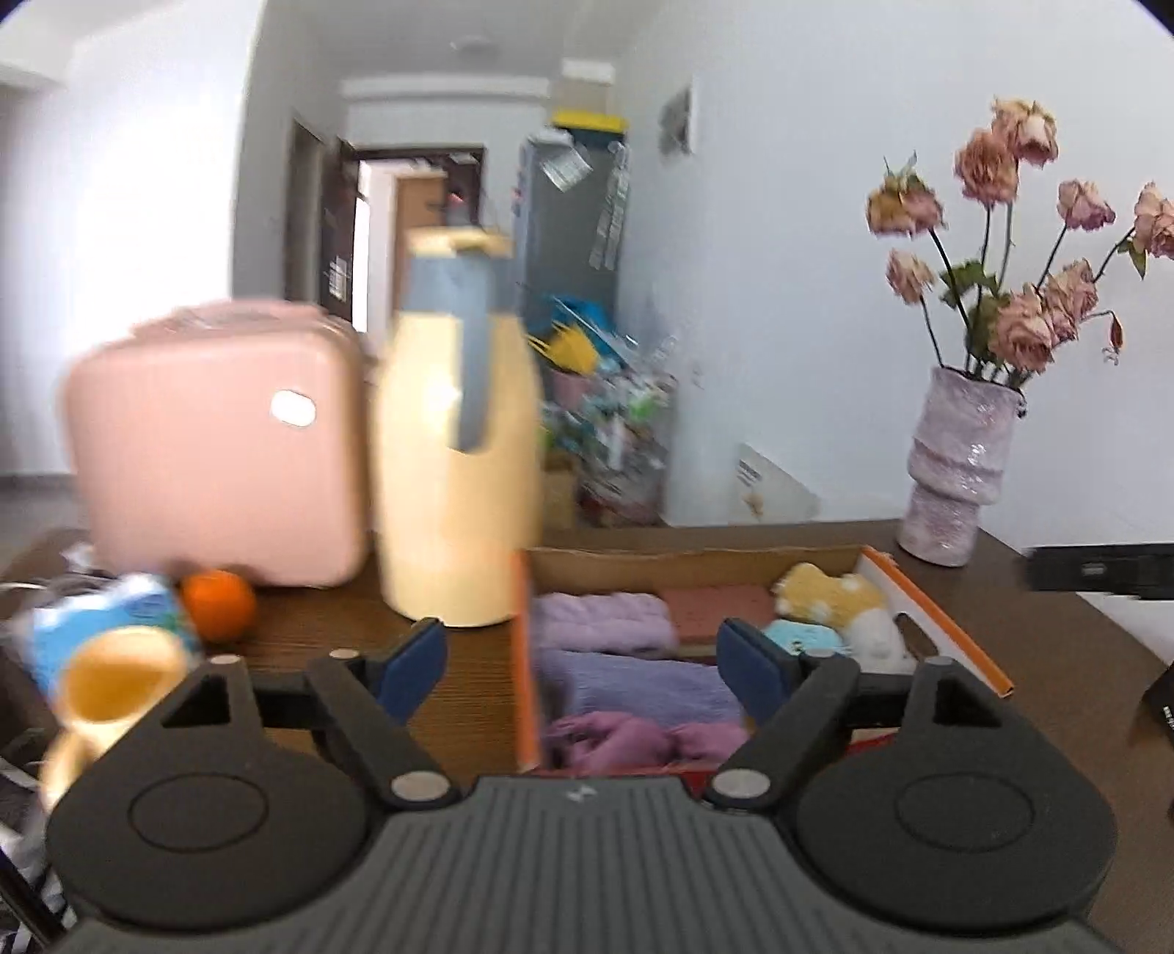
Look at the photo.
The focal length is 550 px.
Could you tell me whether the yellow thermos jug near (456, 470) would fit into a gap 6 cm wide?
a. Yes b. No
b.
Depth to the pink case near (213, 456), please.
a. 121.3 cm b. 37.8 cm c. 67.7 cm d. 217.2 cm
b.
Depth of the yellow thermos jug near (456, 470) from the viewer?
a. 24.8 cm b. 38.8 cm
b.
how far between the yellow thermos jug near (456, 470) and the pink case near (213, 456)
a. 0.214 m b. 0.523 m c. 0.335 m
a.
